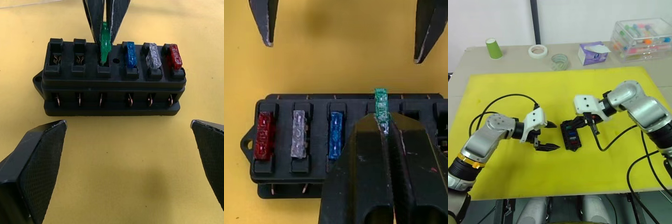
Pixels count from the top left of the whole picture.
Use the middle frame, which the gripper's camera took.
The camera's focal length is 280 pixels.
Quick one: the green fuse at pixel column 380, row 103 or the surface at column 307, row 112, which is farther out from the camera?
surface at column 307, row 112
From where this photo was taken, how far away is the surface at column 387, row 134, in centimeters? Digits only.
8.9
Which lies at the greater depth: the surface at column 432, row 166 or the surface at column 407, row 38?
surface at column 407, row 38
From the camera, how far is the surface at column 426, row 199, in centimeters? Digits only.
5.9
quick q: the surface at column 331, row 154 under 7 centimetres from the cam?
no
